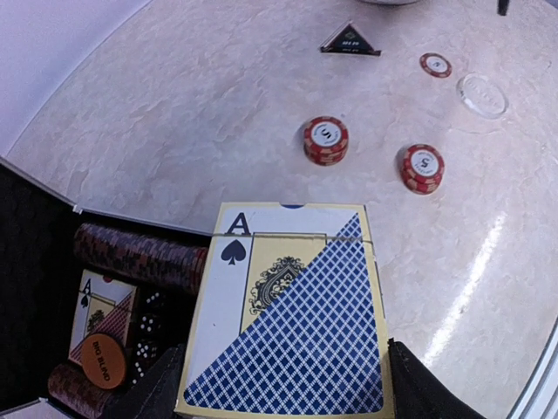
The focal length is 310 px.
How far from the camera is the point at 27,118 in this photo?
37.6 cm

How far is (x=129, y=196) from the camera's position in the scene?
0.292 meters

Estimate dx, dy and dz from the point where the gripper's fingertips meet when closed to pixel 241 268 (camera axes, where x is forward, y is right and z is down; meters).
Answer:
(0.014, -0.015, -0.030)

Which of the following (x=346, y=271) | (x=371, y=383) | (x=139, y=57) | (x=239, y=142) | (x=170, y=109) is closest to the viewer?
(x=371, y=383)

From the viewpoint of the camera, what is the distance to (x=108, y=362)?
207mm

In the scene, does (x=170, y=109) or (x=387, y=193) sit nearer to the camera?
(x=387, y=193)

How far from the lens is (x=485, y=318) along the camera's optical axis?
216mm

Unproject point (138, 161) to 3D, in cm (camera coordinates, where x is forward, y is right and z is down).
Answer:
(30.4, -15.2, -5.3)

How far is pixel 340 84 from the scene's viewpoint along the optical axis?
30.6 cm

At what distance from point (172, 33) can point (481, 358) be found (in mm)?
527

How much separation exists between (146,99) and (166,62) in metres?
0.063

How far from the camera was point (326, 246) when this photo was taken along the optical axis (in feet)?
0.374

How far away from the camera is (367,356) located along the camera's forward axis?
8.2 centimetres

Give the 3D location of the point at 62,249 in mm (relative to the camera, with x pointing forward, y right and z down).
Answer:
(236, -203, 36)

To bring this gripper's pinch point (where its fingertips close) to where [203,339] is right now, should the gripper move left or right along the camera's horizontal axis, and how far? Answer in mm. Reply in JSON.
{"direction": "left", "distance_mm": 25}

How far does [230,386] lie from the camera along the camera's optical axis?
0.077 m

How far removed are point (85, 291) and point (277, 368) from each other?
0.237 meters

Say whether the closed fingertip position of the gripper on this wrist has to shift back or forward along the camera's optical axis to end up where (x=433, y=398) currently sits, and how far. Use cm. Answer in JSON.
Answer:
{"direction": "back", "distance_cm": 3.6}

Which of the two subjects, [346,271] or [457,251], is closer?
[346,271]

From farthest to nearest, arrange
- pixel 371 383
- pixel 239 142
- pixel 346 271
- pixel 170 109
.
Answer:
pixel 170 109 > pixel 239 142 > pixel 346 271 > pixel 371 383

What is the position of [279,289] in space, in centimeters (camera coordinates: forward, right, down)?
(10.1, 0.0, 2.6)

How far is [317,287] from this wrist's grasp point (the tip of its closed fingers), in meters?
0.028

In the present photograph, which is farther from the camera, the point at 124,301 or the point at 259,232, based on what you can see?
the point at 124,301

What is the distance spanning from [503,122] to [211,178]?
0.322 m

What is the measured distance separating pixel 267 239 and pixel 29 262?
235 mm

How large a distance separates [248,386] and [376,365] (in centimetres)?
3.8

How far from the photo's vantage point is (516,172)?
0.253 m
